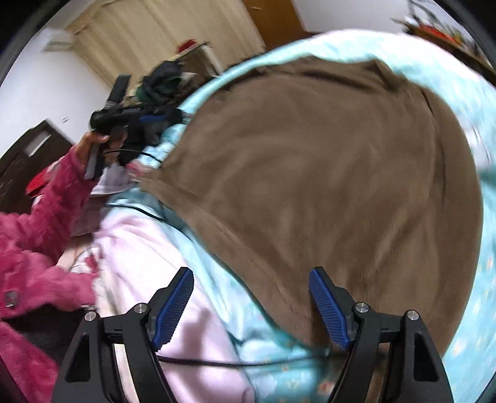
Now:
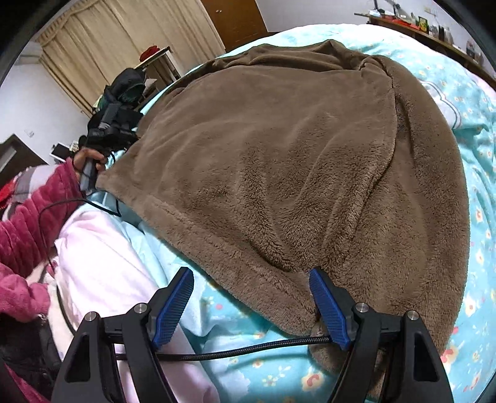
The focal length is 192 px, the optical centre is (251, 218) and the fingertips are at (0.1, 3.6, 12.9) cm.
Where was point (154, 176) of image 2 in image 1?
[203, 189]
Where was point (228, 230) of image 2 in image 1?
[273, 255]
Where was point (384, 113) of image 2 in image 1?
[420, 151]
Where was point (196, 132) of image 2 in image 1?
[244, 148]
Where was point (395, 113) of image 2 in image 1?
[429, 152]
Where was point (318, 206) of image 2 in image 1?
[354, 249]
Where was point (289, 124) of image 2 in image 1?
[335, 153]
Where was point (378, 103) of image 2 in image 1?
[417, 139]
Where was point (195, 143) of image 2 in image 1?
[244, 161]
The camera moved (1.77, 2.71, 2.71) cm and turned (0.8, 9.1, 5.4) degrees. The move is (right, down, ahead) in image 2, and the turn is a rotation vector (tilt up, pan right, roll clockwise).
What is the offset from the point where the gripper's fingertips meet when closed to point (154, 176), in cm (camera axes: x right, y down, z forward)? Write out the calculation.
Match in image 1: (203, 189)
Lens distortion: too large to triangulate
Depth ≈ 25.6 cm
Right of the camera ≈ -14.5 cm
Down from the camera ≈ -6.3 cm
Offset = (right, down, depth) − fingertips = (-14.5, -6.3, 25.6) − (0.1, 3.6, 12.9) = (-14.6, -9.9, 12.7) cm
Between the fingers? no
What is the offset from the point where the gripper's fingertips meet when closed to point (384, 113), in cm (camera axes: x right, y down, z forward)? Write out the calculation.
Match in image 1: (420, 151)
Lens distortion: too large to triangulate
Depth ≈ 17.0 cm
Right of the camera ≈ 16.8 cm
Down from the camera ≈ -13.1 cm
Offset = (right, down, depth) − fingertips = (16.8, -13.1, 17.0) − (0.1, 3.6, 12.9) = (16.7, -16.7, 4.1) cm
Between the fingers? no
